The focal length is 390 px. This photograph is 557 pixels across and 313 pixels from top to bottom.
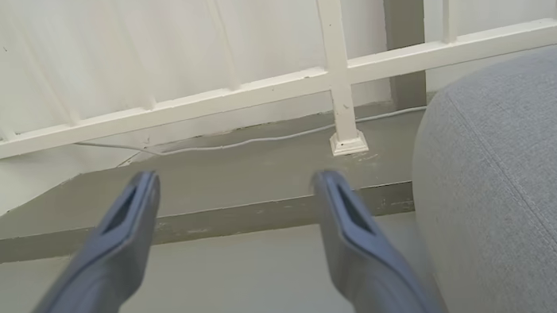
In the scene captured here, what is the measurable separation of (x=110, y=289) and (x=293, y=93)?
734 mm

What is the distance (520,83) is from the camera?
42.9cm

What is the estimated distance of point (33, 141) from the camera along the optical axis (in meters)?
0.85

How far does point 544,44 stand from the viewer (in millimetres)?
749

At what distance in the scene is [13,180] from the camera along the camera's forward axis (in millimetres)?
934

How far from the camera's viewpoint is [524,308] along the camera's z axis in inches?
11.76

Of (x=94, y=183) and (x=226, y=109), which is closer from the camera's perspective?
(x=226, y=109)

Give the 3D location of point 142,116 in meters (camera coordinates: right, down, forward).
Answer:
(-0.296, -0.087, 0.816)

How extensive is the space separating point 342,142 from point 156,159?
49.1 centimetres

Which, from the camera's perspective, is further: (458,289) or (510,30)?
(510,30)

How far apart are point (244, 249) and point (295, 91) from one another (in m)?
0.33

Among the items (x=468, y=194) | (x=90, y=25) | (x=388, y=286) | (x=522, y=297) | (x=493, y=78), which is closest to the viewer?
(x=388, y=286)

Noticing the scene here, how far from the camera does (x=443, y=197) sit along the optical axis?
441mm

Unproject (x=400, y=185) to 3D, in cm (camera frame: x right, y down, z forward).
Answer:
(22.0, 5.3, 74.7)

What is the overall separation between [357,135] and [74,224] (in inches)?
26.25

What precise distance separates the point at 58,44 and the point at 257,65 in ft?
1.79

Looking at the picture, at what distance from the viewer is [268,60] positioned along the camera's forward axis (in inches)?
40.25

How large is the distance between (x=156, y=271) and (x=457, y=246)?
1.860ft

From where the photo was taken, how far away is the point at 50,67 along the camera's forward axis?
772mm

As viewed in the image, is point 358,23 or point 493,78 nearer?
point 493,78

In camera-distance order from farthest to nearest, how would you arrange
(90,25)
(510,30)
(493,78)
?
(90,25) → (510,30) → (493,78)

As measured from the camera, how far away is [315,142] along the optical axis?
918mm

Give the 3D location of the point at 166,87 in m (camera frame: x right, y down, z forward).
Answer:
(-0.315, -0.194, 1.061)
